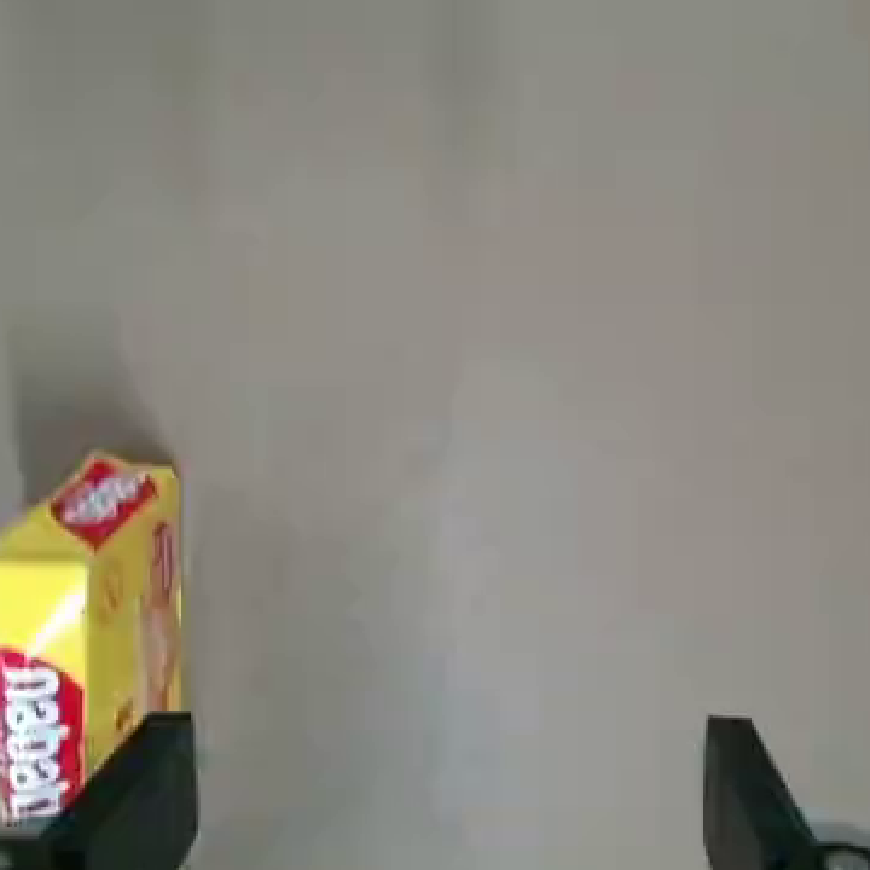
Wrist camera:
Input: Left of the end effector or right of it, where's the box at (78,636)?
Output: left
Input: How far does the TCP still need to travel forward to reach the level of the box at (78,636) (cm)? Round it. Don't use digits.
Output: thirteen centimetres
